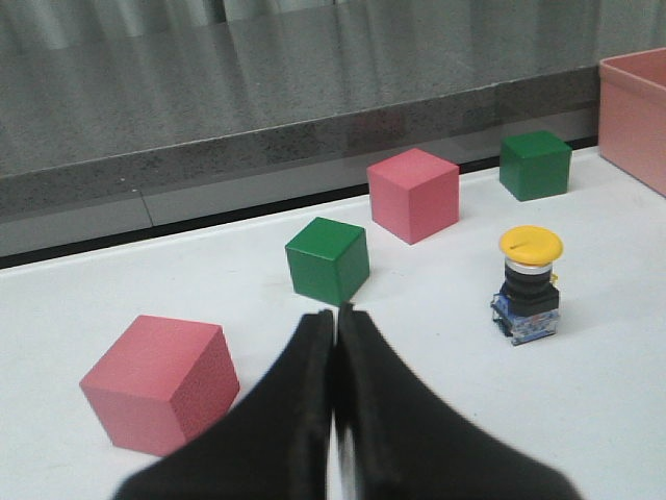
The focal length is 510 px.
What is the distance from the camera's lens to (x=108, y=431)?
317mm

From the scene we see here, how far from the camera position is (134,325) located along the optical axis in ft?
1.084

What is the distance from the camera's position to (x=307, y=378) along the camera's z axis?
0.087m

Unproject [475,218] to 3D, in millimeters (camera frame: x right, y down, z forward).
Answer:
(136, -8, 492)

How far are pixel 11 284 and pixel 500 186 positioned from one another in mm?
496

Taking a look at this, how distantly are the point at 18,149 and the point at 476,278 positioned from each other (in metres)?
0.472

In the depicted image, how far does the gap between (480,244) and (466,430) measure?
1.322 feet

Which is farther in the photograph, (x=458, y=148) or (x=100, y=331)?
(x=458, y=148)

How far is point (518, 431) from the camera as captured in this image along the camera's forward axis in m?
0.299

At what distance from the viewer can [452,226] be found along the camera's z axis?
485mm

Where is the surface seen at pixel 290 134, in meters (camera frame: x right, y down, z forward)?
(-0.042, -0.091, 0.503)

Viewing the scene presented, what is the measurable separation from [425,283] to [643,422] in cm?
17.5

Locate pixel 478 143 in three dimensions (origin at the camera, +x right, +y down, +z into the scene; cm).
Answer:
(15.5, -9.0, 55.1)

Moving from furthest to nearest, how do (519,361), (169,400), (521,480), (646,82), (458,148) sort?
1. (458,148)
2. (646,82)
3. (519,361)
4. (169,400)
5. (521,480)

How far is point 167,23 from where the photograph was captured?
3.454ft

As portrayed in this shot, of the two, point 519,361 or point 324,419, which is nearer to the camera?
point 324,419

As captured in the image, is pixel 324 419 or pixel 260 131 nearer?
pixel 324 419

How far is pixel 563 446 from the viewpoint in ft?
0.942

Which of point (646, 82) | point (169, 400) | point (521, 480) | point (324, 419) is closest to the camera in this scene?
point (521, 480)

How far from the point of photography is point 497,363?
1.125 ft

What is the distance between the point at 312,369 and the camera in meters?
0.092

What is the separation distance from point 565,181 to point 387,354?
1.515 feet

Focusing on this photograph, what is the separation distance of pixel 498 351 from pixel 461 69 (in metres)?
0.343
